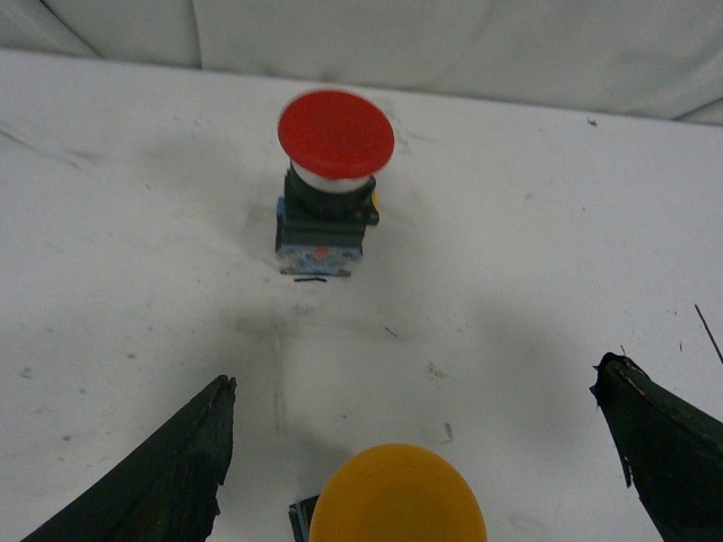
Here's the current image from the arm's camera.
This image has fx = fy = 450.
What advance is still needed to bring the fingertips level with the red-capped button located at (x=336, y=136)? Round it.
7 centimeters forward.
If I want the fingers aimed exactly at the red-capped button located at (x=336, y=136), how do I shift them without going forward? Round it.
Needs 2 centimeters to the left and 4 centimeters up to point at the red-capped button located at (x=336, y=136).
